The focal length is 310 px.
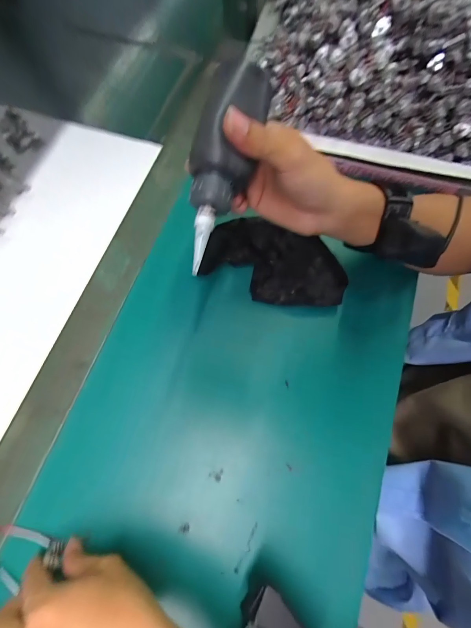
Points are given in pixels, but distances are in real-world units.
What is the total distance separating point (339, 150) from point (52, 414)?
435 mm

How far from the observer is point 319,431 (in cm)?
34.9

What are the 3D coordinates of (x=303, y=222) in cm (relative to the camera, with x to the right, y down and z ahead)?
(5.8, -7.9, 26.7)

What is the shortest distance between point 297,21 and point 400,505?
64.4 cm

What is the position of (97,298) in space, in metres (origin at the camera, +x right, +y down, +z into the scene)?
(-0.154, -0.017, 0.346)

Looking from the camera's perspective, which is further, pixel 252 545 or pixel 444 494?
pixel 252 545

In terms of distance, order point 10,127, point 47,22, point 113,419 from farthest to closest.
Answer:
point 47,22 → point 10,127 → point 113,419

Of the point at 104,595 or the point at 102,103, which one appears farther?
the point at 102,103

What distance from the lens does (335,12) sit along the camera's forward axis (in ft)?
1.08

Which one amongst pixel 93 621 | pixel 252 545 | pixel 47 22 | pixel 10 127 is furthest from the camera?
pixel 47 22

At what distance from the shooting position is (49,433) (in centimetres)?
30.8

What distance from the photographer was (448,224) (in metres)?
0.31

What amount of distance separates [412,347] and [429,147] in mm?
251

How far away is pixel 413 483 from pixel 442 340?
156 millimetres

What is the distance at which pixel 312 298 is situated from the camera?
1.055ft

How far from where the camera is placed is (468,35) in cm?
31.9

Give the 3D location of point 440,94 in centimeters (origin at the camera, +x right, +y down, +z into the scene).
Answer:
(23.4, -25.1, 35.5)

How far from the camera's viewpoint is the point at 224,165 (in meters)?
0.21

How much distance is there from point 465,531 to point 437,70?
1.471 feet

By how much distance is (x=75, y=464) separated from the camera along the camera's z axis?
1.012 ft

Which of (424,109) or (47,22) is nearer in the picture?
(424,109)

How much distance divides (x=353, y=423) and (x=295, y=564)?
5.75 inches

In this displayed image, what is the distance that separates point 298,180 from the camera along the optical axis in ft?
0.76
